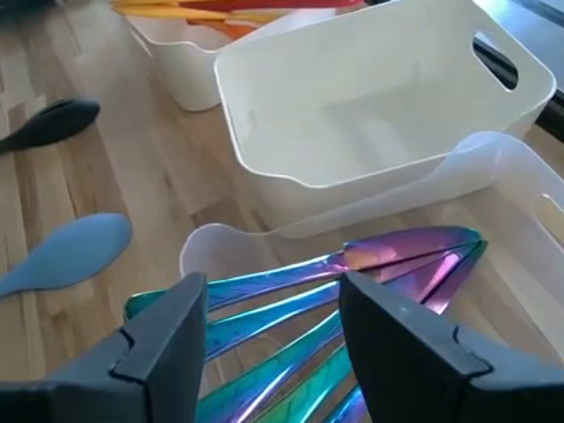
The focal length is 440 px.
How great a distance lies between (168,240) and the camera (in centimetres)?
33.1

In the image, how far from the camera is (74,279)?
315mm

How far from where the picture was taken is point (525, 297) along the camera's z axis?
0.279 m

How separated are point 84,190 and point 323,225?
21.5 centimetres

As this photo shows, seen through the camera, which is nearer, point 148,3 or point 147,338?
point 147,338

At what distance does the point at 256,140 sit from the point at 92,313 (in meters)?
0.192

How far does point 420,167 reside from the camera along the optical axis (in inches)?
11.07

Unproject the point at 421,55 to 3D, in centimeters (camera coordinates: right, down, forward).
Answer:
(11.6, -13.0, 37.8)

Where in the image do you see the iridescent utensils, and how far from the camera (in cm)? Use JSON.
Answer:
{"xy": [381, 248], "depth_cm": 26.7}

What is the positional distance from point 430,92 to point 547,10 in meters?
1.868

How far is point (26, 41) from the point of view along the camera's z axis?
1.767 ft

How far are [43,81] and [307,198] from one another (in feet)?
1.258

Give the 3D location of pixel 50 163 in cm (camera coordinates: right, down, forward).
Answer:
(-22.2, -4.6, 39.6)

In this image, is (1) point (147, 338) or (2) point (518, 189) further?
(2) point (518, 189)

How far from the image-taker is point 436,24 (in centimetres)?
35.3

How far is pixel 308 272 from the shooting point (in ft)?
0.789

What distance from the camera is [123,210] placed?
0.353m

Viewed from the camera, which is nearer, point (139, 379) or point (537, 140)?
point (139, 379)
